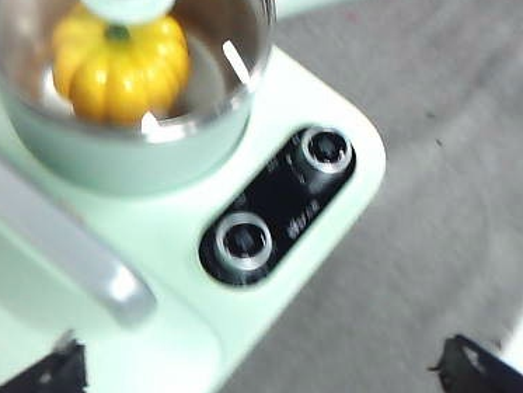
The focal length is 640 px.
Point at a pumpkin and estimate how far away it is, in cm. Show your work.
Position in the image: (119, 75)
Edge pixels: (53, 57), (187, 76)
Size in the image = √((187 − 53)² + (76 − 57)²) = 135 px
True size ≈ 7.5 cm
Distance = focal length × true size / size in the image = 640 × 7.5 / 135 = 35.6 cm
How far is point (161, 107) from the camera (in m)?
0.38
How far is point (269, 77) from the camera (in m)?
0.44
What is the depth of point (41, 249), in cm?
30.4
